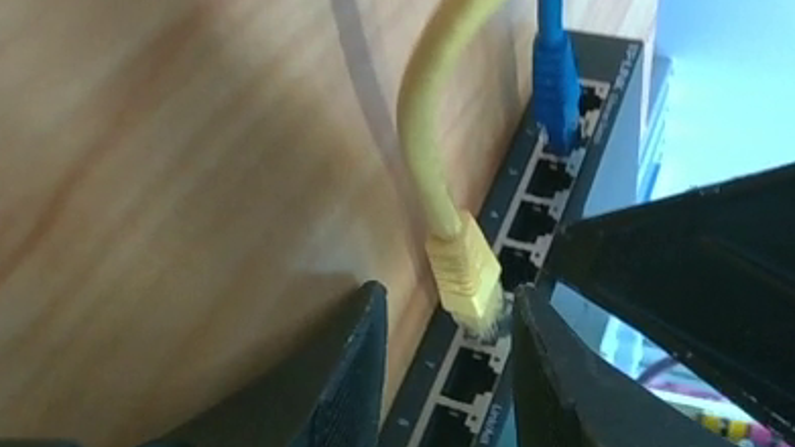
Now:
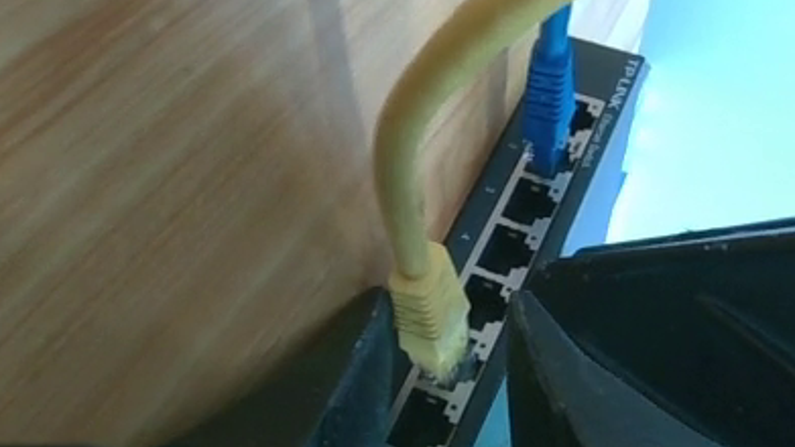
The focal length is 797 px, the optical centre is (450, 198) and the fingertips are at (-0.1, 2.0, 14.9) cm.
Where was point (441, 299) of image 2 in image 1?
[475, 261]
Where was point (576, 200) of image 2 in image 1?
[590, 172]
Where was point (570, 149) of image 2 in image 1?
[581, 128]
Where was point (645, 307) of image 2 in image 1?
[657, 253]
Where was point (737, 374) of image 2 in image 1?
[744, 303]
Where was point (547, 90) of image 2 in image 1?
[551, 74]
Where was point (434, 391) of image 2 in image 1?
[478, 347]
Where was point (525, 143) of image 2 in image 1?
[539, 127]
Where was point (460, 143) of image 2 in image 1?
[480, 130]
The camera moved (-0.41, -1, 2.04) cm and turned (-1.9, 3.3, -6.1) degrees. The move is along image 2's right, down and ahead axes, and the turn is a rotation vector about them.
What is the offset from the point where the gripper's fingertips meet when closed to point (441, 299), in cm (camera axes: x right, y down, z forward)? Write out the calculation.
Same point in image 1: (475, 261)
Lens distortion: small
Corrected for the turn = (475, 261) rotated by (1.9, -3.3, 6.1) degrees = (424, 234)
Shift in y = 234 - 299 = -65 px
Pixels from centre = 234 - 198 = 36 px
Depth = (focal length × move down - pixels from centre × move ahead) / shift = (797 × (-1) - 36 × 2.04) / (-65) = (-797 - 73.44) / (-65) = -870.44 / (-65) = 13.4 cm
Right of the camera = (x - centre x) × depth / focal length = (441 - 450) × 13.4 / 797 = -0.2 cm
Down from the camera = (y - centre y) × depth / focal length = (299 - 198) × 13.4 / 797 = 1.7 cm
From the fingertips = (right, down, depth) - fingertips = (-0.2, 1.7, 13.4) - (-0.1, 2.0, 14.9) = (-0.1, -0.3, -1.5) cm
Between the fingers? maybe
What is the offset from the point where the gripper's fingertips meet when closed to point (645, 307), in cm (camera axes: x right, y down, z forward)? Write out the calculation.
Same point in image 1: (657, 253)
Lens distortion: small
Corrected for the turn = (657, 253) rotated by (1.9, -3.3, 6.1) degrees = (603, 245)
Shift in y = 245 - 307 = -62 px
Pixels from centre = 245 - 198 = 47 px
Depth = (focal length × move down - pixels from centre × move ahead) / shift = (797 × (-1) - 47 × 2.04) / (-62) = (-797 - 95.88) / (-62) = -892.88 / (-62) = 14.4 cm
Right of the camera = (x - centre x) × depth / focal length = (645 - 450) × 14.4 / 797 = 3.5 cm
Down from the camera = (y - centre y) × depth / focal length = (307 - 198) × 14.4 / 797 = 2.0 cm
From the fingertips = (right, down, depth) - fingertips = (3.5, 2.0, 14.4) - (-0.1, 2.0, 14.9) = (3.6, 0.0, -0.5) cm
Between the fingers? maybe
